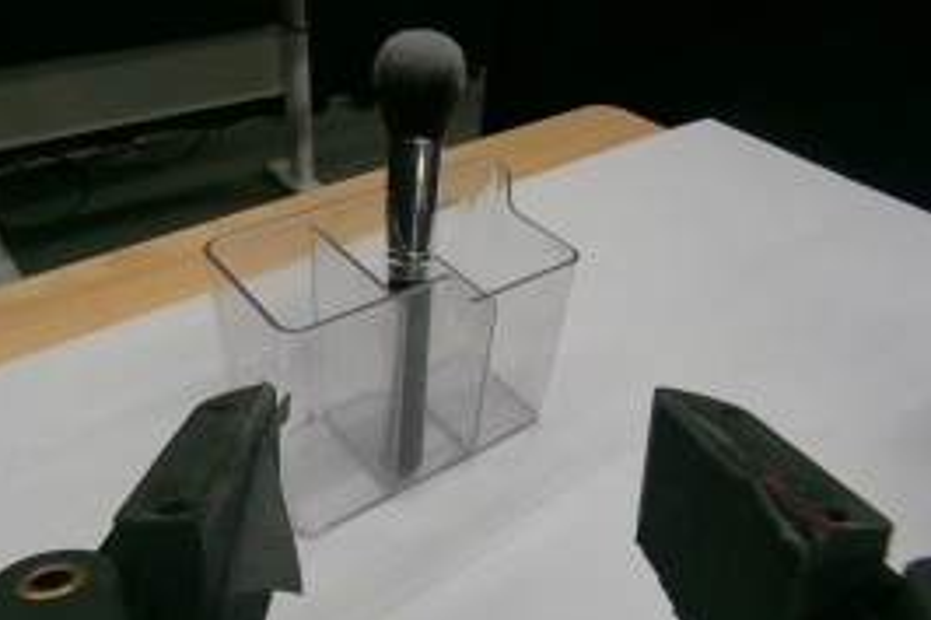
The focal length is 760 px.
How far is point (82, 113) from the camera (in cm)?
151.4
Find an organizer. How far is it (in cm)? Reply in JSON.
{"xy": [323, 338], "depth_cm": 23.3}
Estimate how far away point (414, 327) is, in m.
0.25
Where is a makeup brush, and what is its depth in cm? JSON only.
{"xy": [421, 61], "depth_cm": 25.6}
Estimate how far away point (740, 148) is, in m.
0.56
